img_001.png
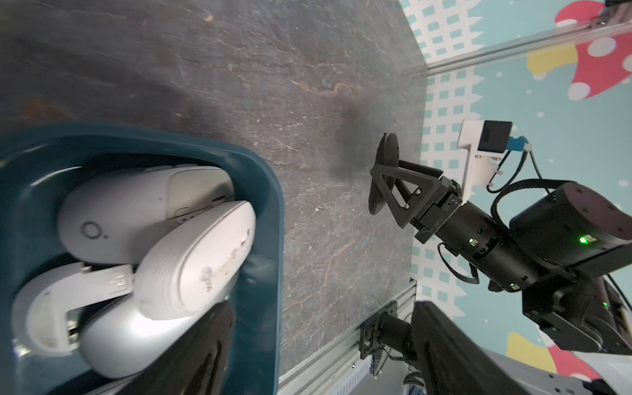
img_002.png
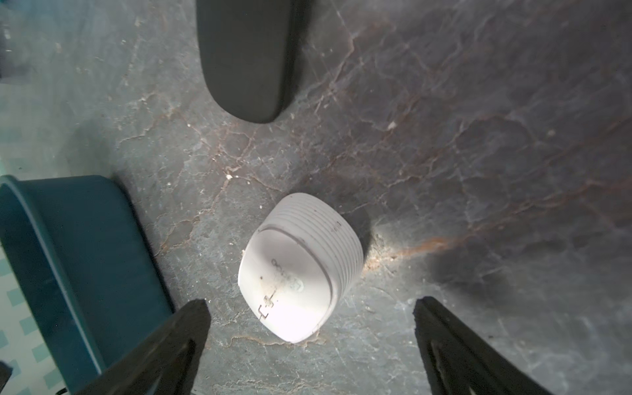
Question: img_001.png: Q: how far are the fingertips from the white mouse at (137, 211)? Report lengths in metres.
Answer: Approx. 0.129 m.

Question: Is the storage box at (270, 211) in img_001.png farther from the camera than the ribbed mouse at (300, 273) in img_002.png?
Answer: Yes.

